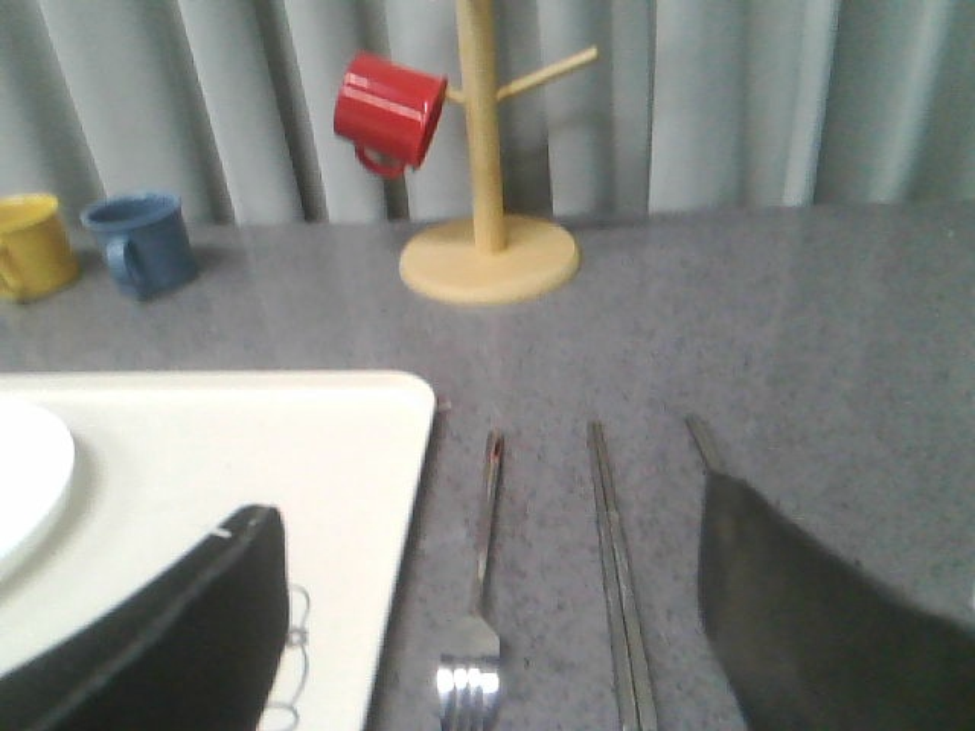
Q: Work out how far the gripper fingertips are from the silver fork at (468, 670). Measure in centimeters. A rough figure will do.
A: Approximately 22 centimeters
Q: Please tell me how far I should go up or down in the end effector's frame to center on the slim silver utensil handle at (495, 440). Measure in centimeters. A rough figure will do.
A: 13 centimeters down
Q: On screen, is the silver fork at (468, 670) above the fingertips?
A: No
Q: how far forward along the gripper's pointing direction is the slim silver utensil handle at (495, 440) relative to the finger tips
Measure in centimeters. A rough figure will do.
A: Approximately 28 centimeters
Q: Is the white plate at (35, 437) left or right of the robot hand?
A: Left
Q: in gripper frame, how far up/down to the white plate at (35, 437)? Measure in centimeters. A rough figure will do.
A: 13 centimeters down
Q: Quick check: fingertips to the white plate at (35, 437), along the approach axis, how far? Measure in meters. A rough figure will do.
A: Approximately 0.29 meters
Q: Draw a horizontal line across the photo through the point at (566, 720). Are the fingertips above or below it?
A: Above
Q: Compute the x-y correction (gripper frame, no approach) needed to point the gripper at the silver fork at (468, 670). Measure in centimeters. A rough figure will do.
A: 1 centimeter left, 16 centimeters down
